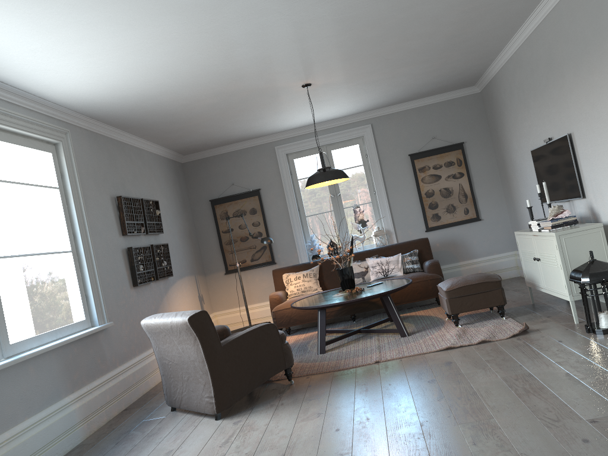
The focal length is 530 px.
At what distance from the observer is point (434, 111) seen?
7.52 metres

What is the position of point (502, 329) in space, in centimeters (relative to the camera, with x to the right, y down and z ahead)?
(171, 91, 453)

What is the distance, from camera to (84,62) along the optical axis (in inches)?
151

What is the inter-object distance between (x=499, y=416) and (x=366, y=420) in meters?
0.77

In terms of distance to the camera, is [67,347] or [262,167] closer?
[67,347]

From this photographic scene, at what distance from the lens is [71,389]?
4049mm

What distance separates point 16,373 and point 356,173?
5.27m

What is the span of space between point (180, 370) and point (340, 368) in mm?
1310

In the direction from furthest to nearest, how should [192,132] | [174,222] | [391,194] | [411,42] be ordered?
[391,194] → [174,222] → [192,132] → [411,42]

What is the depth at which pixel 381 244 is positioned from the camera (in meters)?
7.44

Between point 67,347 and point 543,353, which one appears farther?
point 67,347

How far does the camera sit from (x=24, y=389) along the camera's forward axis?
3536 mm

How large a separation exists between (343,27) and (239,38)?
854mm

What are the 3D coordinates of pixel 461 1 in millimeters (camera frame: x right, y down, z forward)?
(1262, -1793, 4232)

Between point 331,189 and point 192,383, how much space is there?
14.2 feet

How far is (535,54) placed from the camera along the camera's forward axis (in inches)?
206

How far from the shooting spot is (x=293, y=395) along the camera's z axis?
3986mm

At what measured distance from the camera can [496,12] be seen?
15.2ft

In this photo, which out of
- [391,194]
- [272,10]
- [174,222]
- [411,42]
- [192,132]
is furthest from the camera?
[391,194]

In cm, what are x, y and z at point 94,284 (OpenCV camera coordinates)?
(-186, 53, 468)

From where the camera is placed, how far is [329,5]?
3.78 m

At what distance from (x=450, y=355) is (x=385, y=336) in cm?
120

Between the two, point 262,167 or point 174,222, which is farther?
point 262,167
